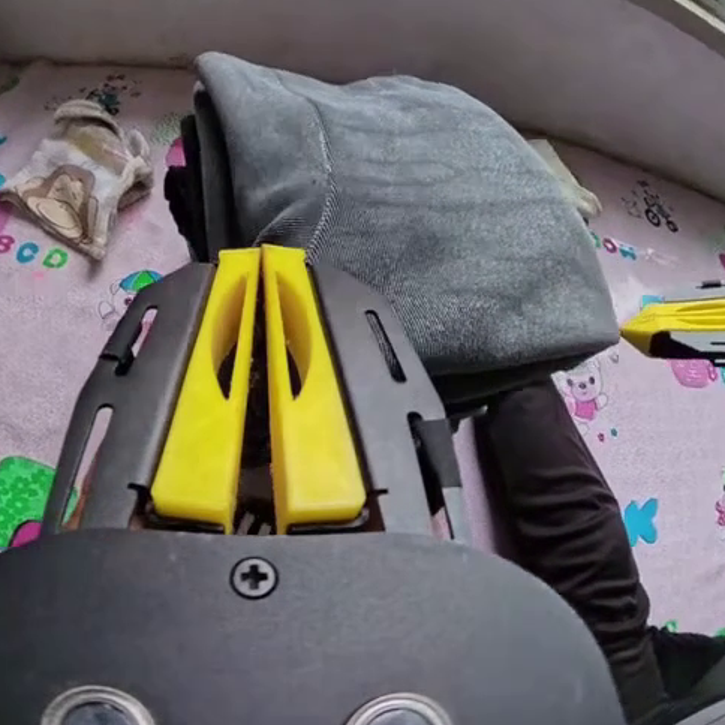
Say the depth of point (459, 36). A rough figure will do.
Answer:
about 68 cm
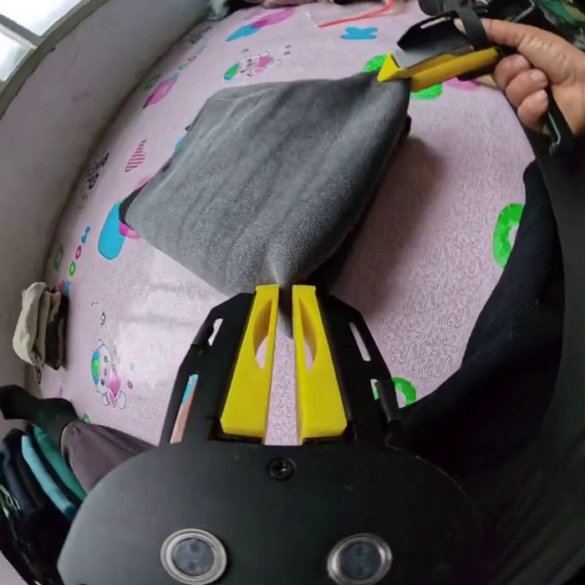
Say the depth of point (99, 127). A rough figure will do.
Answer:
about 53 cm
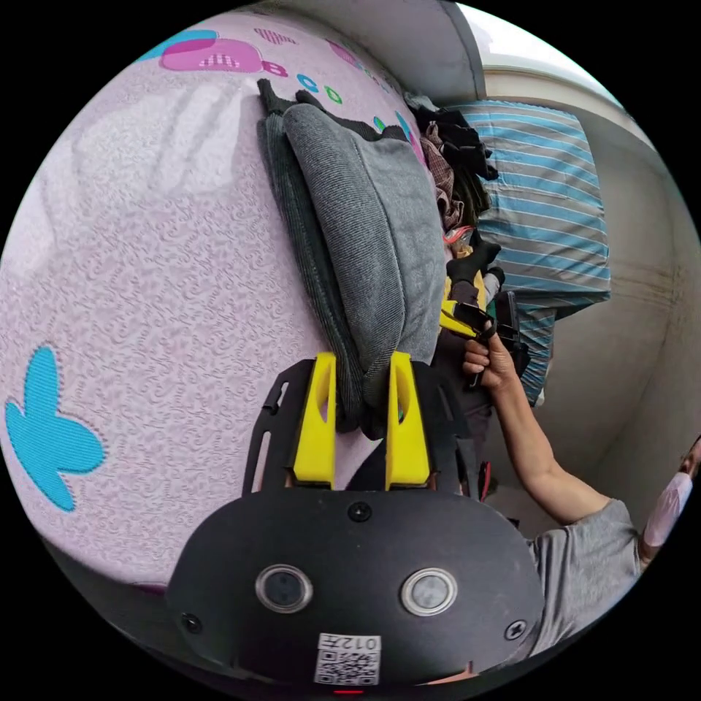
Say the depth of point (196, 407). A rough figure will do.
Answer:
about 10 cm
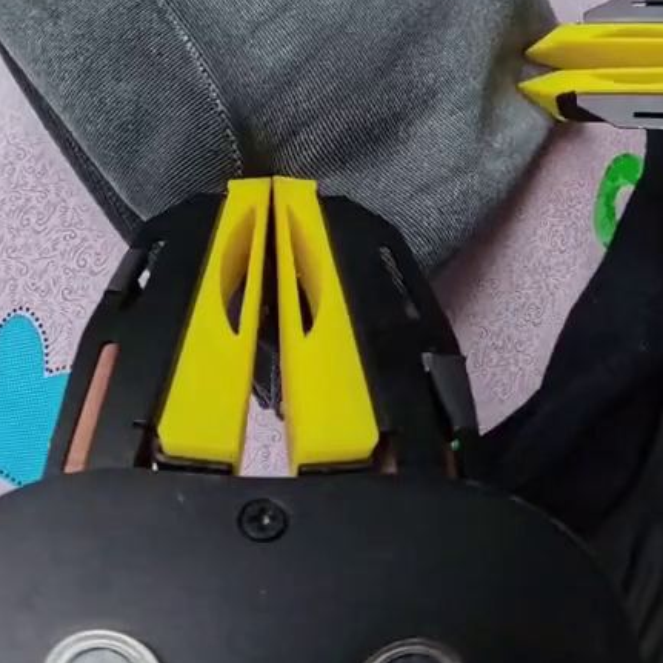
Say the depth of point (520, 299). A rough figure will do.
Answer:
about 25 cm
